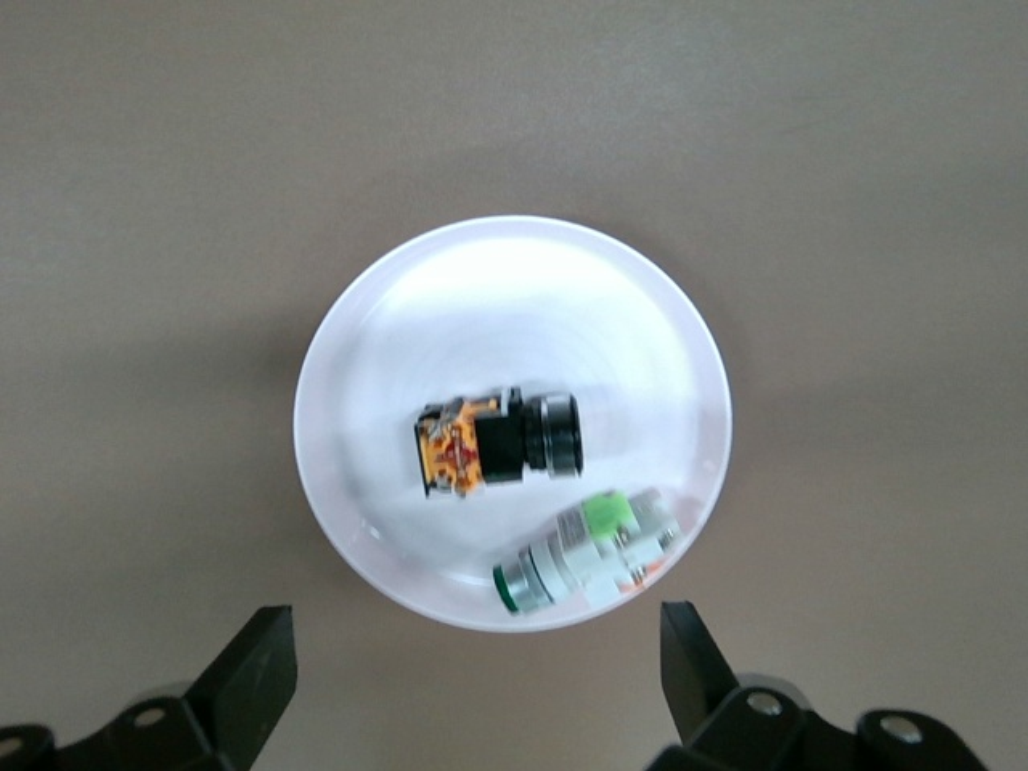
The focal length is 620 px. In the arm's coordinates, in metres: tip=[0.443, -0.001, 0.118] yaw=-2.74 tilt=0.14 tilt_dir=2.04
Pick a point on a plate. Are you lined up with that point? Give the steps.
Plate: pixel (534, 304)
Where the gripper would land: (486, 473)
Offset right in the image ~ 0.021 m
Offset up in the image ~ 0.066 m
Image right, in the arm's axes = (cos(yaw), sin(yaw)) = (cos(-2.74), sin(-2.74)) = (-0.920, -0.391)
Image up, in the arm's axes = (-sin(yaw), cos(yaw)) = (0.391, -0.920)
Move = offset right * image right + offset up * image up = 0.021 * (-0.920, -0.391) + 0.066 * (0.391, -0.920) = (0.006, -0.069) m
Goal = tip + move = (0.443, -0.001) + (0.006, -0.069) = (0.449, -0.070) m
Length of the move = sqrt(0.006**2 + (-0.069)**2) = 0.069 m
Lined up (within 0.02 m)? 0.069 >= 0.02, so no
